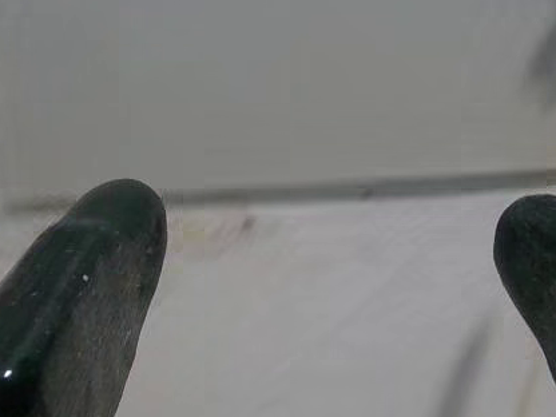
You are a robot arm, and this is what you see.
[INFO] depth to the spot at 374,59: 0.184 metres.
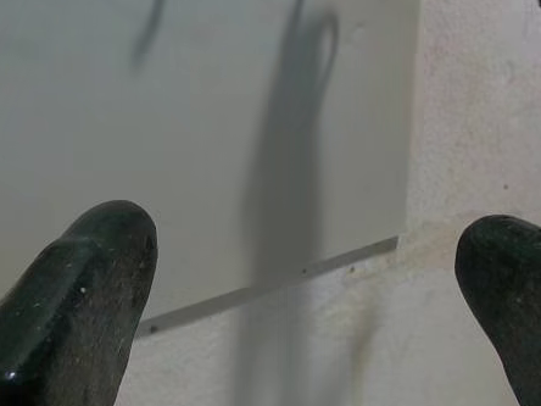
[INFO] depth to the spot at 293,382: 0.267 metres.
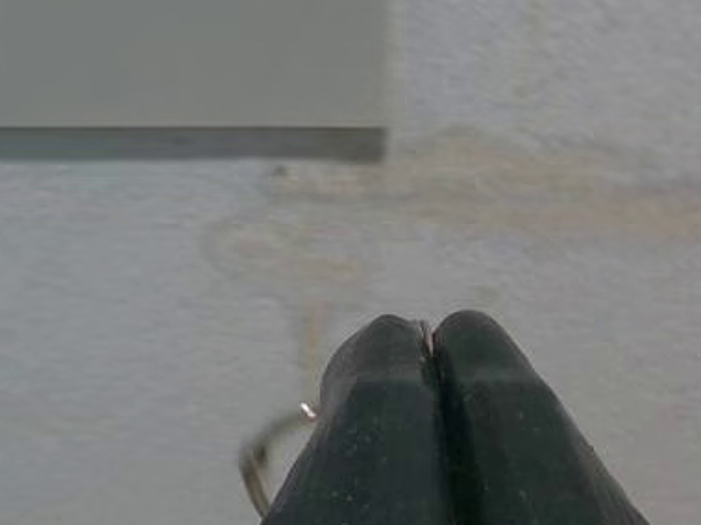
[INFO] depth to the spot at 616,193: 0.186 metres.
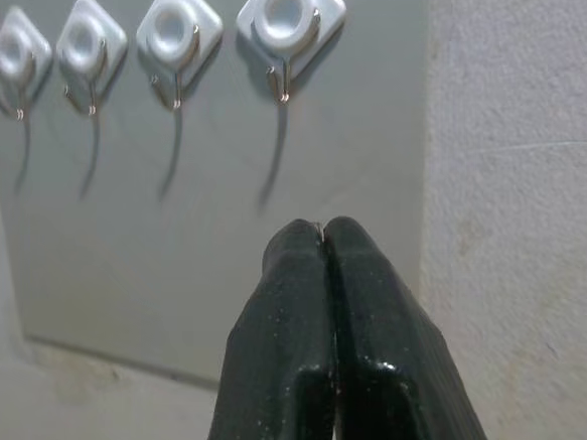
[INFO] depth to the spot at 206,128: 0.210 metres.
